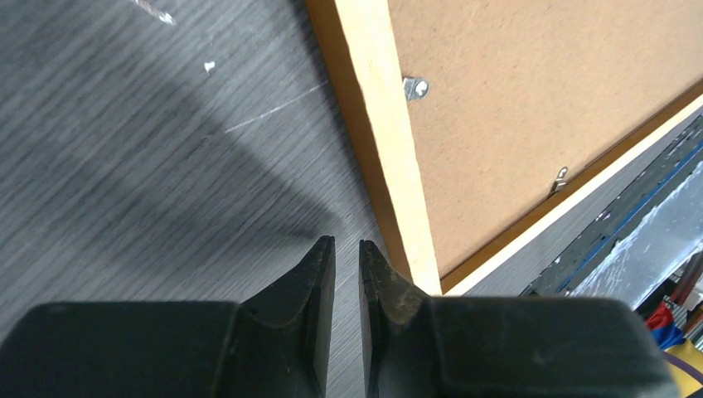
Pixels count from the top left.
Between the spot at pixel x=361, y=109 and the spot at pixel x=642, y=94, what's closest to the camera?
=> the spot at pixel x=361, y=109
Out of the spot at pixel x=187, y=264 and the spot at pixel x=598, y=102, which is closer in?
=> the spot at pixel x=187, y=264
Less than 9.1 centimeters from the camera: is that where the spot at pixel x=612, y=63 is?
=> no
How long would a straight line from the spot at pixel x=258, y=236 to the spot at pixel x=277, y=186 be (cm)?
=> about 2.2 centimeters
